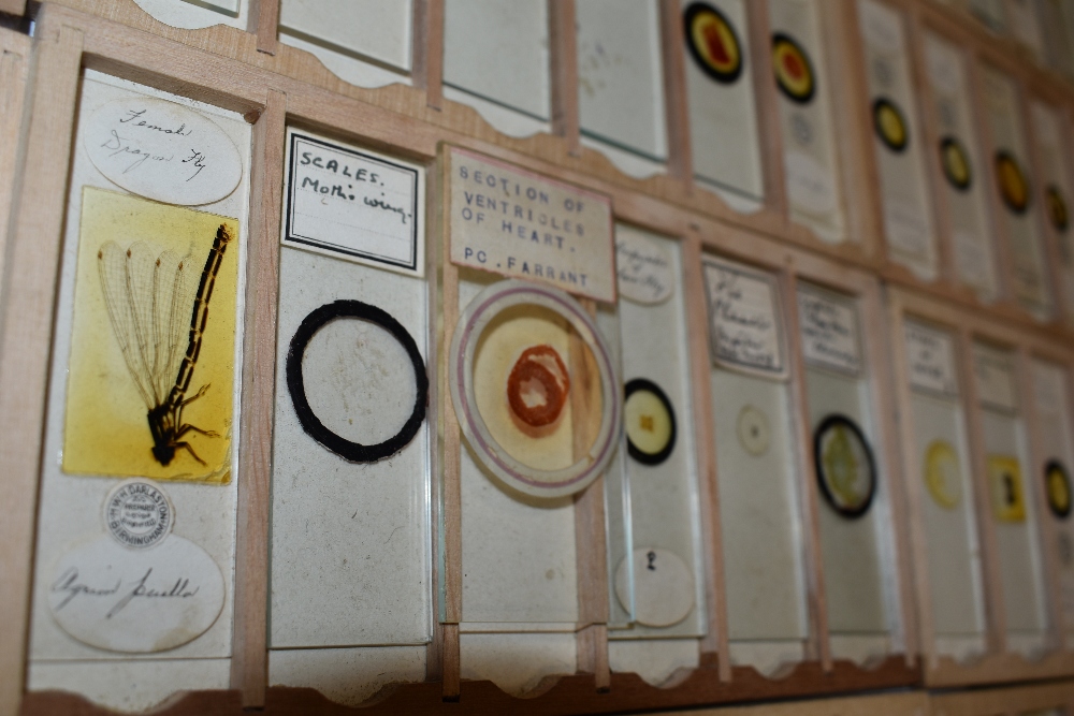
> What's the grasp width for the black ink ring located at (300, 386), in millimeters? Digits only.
22
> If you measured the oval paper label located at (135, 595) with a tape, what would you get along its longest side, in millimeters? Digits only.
22
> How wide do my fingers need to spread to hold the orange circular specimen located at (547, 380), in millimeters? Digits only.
10
